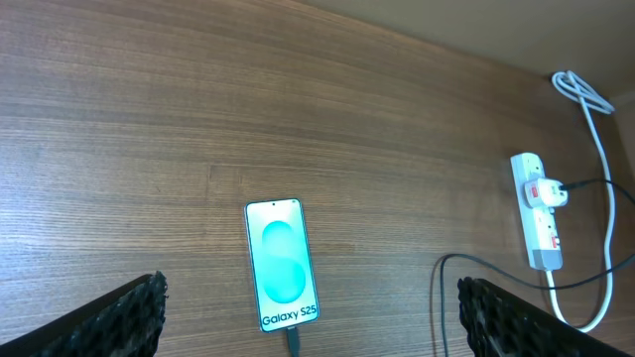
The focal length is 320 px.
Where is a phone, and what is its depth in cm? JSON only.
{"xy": [288, 303], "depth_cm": 36.4}
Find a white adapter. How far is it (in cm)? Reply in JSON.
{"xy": [541, 196], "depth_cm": 52.3}
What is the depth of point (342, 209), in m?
0.432
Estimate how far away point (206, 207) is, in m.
0.366
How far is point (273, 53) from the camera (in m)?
0.457
